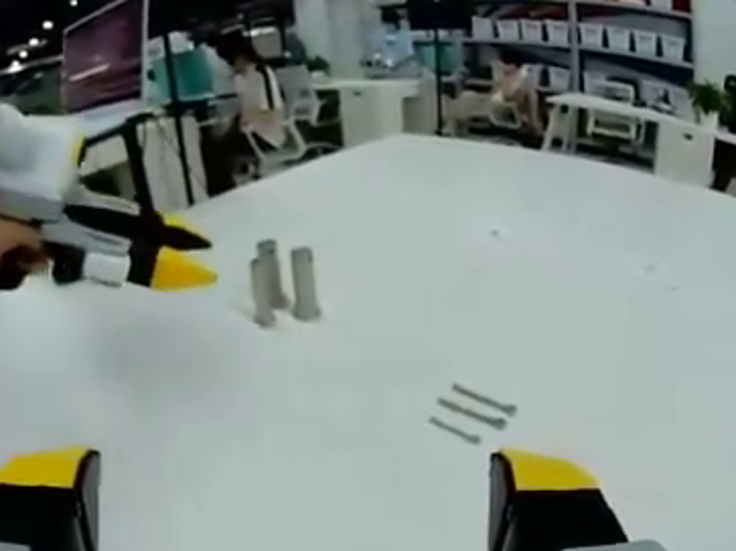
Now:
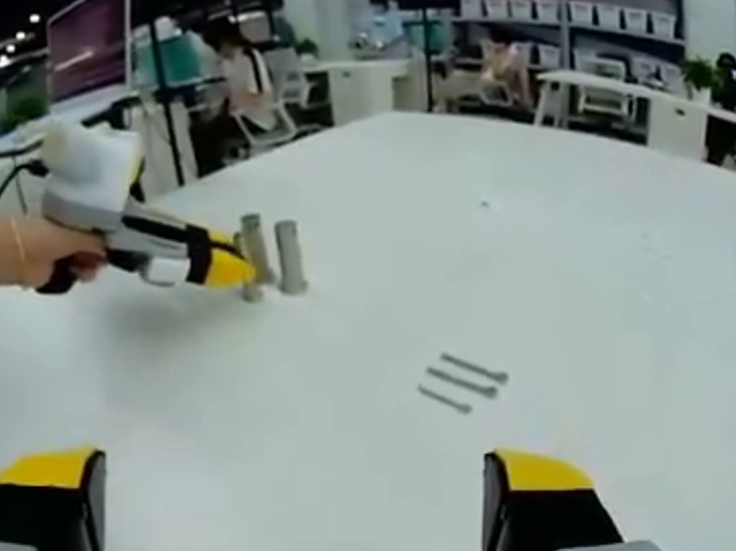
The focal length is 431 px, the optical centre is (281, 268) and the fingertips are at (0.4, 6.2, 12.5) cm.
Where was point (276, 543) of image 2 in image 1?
out of view
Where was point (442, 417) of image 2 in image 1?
[451, 447]
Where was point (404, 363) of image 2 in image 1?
[414, 393]
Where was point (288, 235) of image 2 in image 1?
[304, 262]
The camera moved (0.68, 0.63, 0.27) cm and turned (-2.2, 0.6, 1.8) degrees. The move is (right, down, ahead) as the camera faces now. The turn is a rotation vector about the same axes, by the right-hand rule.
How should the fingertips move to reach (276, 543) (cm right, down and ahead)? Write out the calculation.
Same point in image 1: out of view, so can't triangulate
Depth: about 18.3 cm
Right of the camera: about -0.2 cm
Down from the camera: about 13.8 cm
From the fingertips = (right, down, depth) - fingertips = (-0.2, 13.8, 18.3) - (0.4, 6.2, 12.5) = (-0.6, 7.6, 5.8) cm
Between the fingers? no
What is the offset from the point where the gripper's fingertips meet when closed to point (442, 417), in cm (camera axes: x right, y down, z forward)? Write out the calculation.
Same point in image 1: (451, 447)
Lens distortion: too large to triangulate
Depth: about 23.9 cm
Right of the camera: about 9.9 cm
Down from the camera: about 9.1 cm
From the fingertips = (right, down, depth) - fingertips = (9.9, 9.1, 23.9) - (0.4, 6.2, 12.5) = (9.5, 2.9, 11.4) cm
Between the fingers? no
